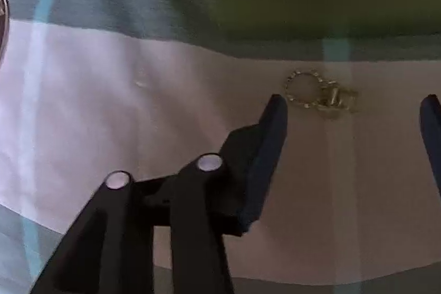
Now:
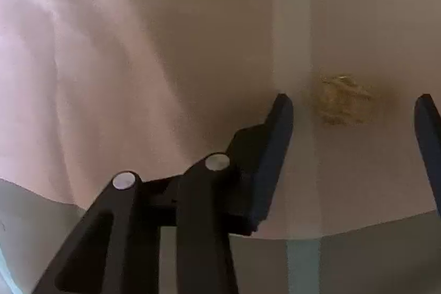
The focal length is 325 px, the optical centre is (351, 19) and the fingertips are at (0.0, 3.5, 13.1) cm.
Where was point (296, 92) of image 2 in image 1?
[345, 178]
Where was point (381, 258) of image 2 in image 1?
out of view
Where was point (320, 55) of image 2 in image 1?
[362, 151]
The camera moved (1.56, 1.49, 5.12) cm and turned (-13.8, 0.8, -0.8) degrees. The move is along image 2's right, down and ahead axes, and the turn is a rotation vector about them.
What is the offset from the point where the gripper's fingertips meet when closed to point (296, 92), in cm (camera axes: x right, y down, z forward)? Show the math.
In image 1: (345, 178)
Lens distortion: large, but it has little effect on this depth
Without the rotation = (345, 178) rotated by (13.8, -0.8, 0.8) degrees = (340, 90)
Disparity in x = 340 - 296 = 44 px
Pixels from centre = 340 - 351 = -11 px
Depth = (focal length * move right - pixels from centre * move ahead) / disparity = (325 * 1.56 - (-11) * 5.12) / 44 = (507 - (-56.32)) / 44 = 563.32 / 44 = 12.8 cm
Right of the camera = (x - centre x) * depth / focal length = (296 - 351) * 12.8 / 325 = -2.2 cm
Down from the camera = (y - centre y) * depth / focal length = (92 - 19) * 12.8 / 325 = 2.9 cm
From the fingertips = (right, down, depth) - fingertips = (-2.2, 2.9, 12.8) - (0.0, 3.5, 13.1) = (-2.2, -0.6, -0.3) cm
Would closing now pinch that exact spot? maybe
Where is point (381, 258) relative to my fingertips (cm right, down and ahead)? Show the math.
In image 1: out of view, so can't triangulate
Depth: about 12.8 cm
Right of the camera: about 1.5 cm
Down from the camera: about 11.7 cm
From the fingertips = (right, down, depth) - fingertips = (1.5, 11.7, 12.8) - (0.0, 3.5, 13.1) = (1.5, 8.2, -0.3) cm
Would closing now pinch that exact spot? no
